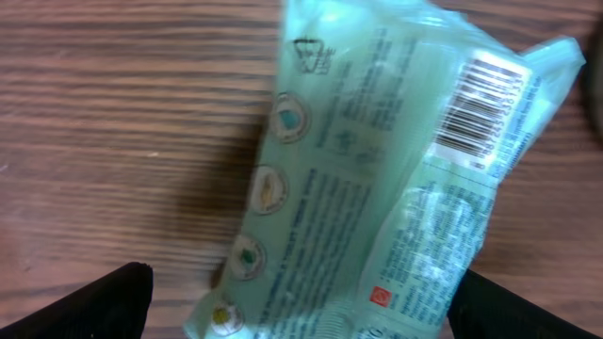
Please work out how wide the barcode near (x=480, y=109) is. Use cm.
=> 1.6 cm
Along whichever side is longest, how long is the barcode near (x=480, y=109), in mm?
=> 29 mm
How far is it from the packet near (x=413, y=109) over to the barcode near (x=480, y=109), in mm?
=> 18 mm
